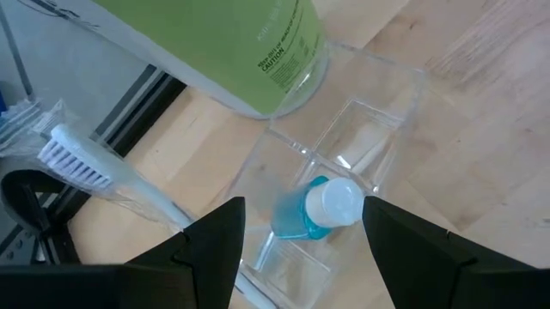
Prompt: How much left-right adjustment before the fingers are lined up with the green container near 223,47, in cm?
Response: left: 3.7 centimeters

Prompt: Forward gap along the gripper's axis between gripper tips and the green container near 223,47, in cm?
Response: 5.2 centimeters

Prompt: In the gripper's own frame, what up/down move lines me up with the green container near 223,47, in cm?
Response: up: 6.0 centimeters

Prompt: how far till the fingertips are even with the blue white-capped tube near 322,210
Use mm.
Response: 10 millimeters

